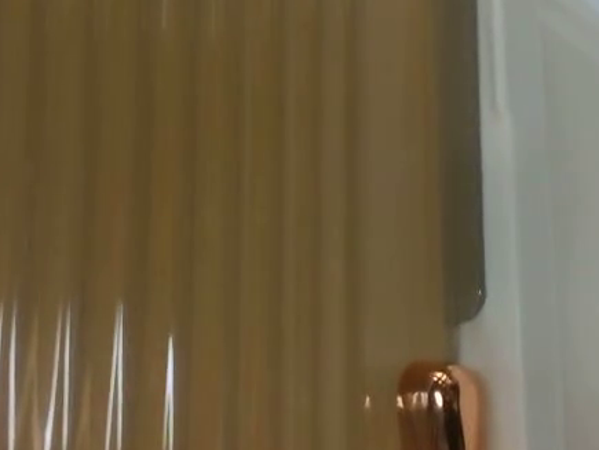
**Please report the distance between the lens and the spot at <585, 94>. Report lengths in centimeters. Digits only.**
24.5

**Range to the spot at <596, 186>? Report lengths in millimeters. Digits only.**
236

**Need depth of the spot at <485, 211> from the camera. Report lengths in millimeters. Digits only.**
183

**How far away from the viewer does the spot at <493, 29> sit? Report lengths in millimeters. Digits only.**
194

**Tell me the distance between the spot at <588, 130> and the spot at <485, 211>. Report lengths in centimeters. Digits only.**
7.4

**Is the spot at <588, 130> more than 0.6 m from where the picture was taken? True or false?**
False

